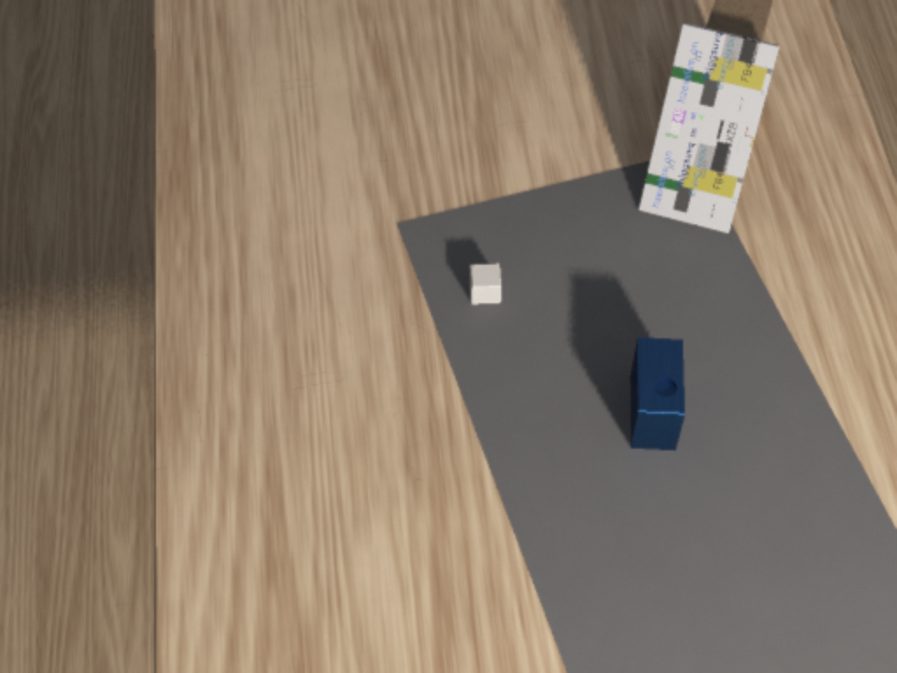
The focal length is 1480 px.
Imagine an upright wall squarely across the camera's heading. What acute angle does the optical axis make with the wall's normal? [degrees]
56
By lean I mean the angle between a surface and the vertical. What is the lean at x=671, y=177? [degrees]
28
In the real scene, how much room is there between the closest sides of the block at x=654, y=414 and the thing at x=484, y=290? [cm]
12.7
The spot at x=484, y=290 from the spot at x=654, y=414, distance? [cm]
19.3
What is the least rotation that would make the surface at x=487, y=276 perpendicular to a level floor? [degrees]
90
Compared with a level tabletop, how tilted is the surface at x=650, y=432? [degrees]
90
